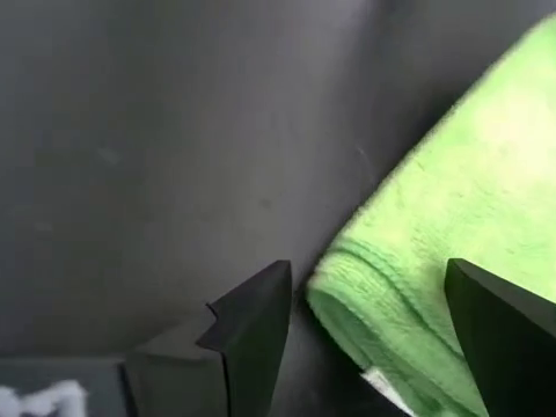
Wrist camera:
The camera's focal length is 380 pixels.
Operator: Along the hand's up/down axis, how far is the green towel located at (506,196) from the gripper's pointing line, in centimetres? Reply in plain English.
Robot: 1.5 centimetres up relative to the gripper axis.
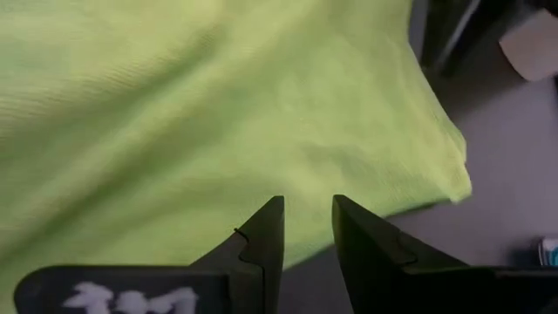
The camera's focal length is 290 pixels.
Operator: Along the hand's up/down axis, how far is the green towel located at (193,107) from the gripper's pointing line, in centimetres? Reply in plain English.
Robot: 2.9 centimetres up relative to the gripper axis.
